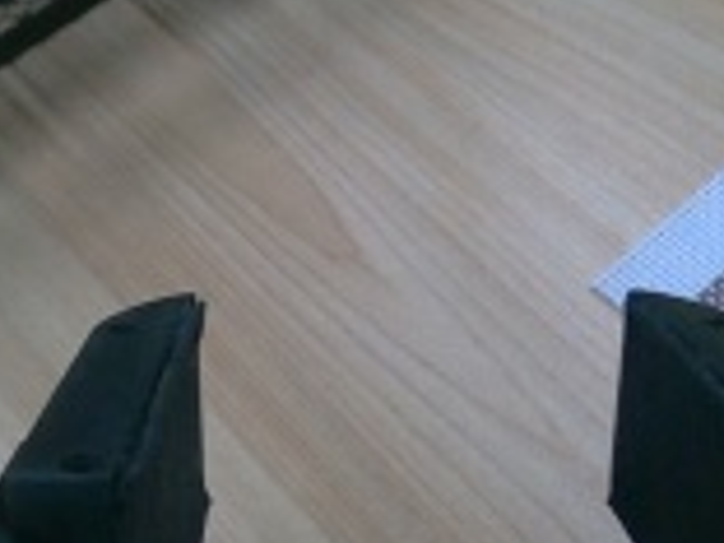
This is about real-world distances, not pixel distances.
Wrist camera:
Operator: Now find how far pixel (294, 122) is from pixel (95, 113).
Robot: 44 millimeters.
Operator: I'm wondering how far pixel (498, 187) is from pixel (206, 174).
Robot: 58 millimeters.
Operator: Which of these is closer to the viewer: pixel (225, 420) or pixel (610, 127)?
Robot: Pixel (225, 420).
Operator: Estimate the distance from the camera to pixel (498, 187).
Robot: 196 millimeters.
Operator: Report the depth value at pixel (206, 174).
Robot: 204 millimeters.
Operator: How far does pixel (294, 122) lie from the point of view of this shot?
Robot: 210 millimeters.
